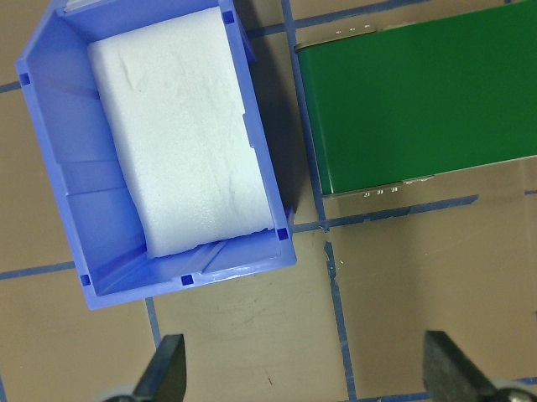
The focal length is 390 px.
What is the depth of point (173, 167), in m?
0.45
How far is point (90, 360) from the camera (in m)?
0.52
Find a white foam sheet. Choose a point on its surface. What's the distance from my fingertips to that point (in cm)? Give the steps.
Where the fingertips would meet: pixel (300, 341), depth ≈ 16.0 cm
White foam sheet: pixel (166, 77), depth ≈ 43.9 cm
Ahead = object depth - fingertip depth = 43.9 - 16.0 = 27.9 cm
Right of the fingertips ≈ -13.0 cm
Down from the fingertips ≈ -19.9 cm
Straight-line distance = √(ahead² + right² + down²) = √(27.9² + (-13.0)² + (-19.9)²) = 36.7 cm
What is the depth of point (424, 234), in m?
0.47
